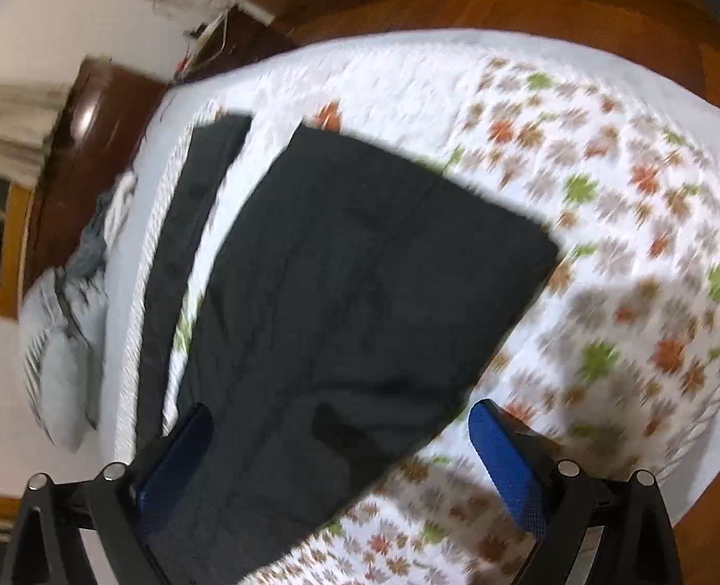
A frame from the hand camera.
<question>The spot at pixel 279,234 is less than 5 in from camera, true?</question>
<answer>No</answer>
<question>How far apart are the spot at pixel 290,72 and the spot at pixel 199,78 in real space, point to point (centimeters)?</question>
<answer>139.5 cm</answer>
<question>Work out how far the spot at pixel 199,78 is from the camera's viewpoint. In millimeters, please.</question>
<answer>1137 mm</answer>
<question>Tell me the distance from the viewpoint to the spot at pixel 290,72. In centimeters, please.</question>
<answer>25.8 cm</answer>
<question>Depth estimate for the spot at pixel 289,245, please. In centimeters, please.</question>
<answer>18.5 cm</answer>
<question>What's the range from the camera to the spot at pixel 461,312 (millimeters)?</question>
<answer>110 mm</answer>
